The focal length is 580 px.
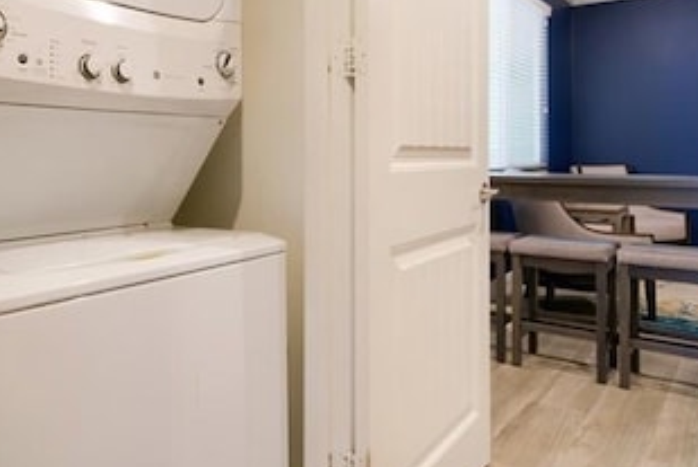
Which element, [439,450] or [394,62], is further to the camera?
[439,450]

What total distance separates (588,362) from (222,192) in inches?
84.6

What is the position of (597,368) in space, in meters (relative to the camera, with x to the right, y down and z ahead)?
(1.06, 0.56, 2.62)

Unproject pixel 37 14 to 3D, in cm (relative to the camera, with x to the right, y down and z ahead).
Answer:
(-51, -36, 89)

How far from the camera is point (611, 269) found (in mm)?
2608

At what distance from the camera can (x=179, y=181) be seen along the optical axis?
4.45ft

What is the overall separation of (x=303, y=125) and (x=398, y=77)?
0.24 m

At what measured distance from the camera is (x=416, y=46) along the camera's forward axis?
1.34 metres

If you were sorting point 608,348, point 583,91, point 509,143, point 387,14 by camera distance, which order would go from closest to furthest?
point 387,14, point 608,348, point 509,143, point 583,91

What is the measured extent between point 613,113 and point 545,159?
0.85 metres

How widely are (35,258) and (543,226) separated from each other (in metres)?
2.59

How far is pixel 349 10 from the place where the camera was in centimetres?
114

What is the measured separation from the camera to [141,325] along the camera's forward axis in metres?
0.96

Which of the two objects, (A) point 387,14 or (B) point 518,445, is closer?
(A) point 387,14

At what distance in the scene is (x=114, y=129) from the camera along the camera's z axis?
3.62 feet

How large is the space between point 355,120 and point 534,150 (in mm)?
3831

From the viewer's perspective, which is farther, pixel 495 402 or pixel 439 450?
pixel 495 402

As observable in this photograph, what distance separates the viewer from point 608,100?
16.7 ft

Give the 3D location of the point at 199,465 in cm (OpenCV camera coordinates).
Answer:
(-27, 40, 109)

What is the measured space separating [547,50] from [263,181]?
4198 mm

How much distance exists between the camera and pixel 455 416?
168cm

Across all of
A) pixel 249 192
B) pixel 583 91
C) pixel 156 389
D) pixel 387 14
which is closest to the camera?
pixel 156 389

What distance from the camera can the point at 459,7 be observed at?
1.54 metres
